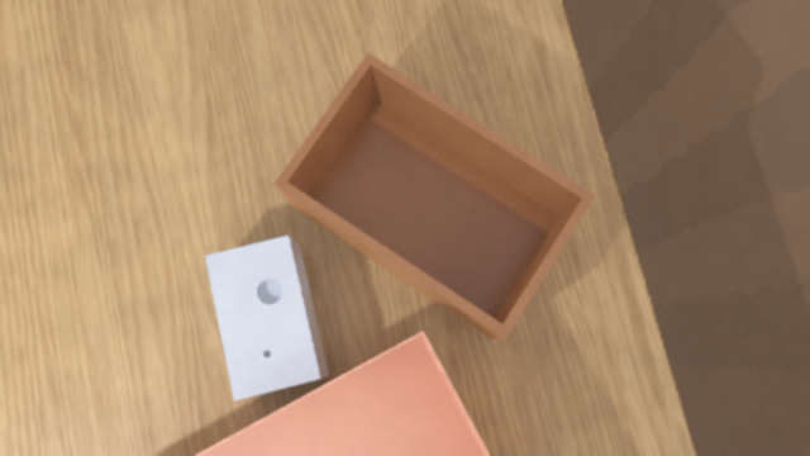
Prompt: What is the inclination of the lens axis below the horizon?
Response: 80°.

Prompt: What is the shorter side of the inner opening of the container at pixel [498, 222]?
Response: 11 centimeters.

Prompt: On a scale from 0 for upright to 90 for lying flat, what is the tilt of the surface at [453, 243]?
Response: 90°.

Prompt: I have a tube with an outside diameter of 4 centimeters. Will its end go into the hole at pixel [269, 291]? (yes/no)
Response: No.

